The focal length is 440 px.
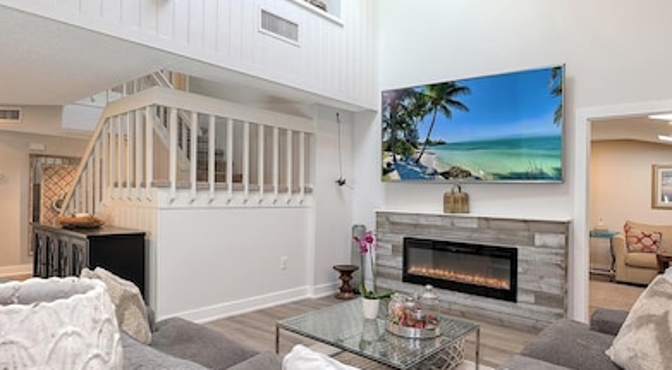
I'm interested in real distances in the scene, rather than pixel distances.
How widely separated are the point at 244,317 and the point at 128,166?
1800 millimetres

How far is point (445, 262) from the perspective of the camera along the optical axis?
4.75 m

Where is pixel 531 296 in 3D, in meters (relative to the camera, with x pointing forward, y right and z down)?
(4.11, 1.77, 1.01)

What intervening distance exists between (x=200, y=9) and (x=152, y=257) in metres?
2.08

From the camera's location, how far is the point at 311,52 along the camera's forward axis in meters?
4.40

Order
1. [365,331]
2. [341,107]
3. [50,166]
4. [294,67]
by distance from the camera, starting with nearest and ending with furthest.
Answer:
[365,331] < [294,67] < [341,107] < [50,166]

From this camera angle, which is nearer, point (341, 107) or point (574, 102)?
point (574, 102)

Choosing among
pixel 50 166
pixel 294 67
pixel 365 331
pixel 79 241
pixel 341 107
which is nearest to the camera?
pixel 365 331

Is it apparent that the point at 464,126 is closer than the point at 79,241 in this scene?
No

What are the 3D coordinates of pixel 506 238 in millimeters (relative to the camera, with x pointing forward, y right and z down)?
(4288, 1605, 505)

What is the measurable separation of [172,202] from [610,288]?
550 centimetres

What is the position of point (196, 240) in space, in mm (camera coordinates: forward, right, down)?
(4021, -1290, 504)

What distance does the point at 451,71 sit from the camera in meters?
4.74

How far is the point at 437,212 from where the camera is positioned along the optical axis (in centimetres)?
486

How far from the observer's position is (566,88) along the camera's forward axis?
408 centimetres

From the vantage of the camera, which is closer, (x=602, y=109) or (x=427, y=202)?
(x=602, y=109)

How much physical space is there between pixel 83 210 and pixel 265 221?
2.16 meters

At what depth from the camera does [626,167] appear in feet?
24.2

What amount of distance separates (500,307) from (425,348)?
2.20 meters

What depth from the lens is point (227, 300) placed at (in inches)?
167

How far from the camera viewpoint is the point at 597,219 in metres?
7.59

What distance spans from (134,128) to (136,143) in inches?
6.6

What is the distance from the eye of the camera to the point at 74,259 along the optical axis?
3.53 metres
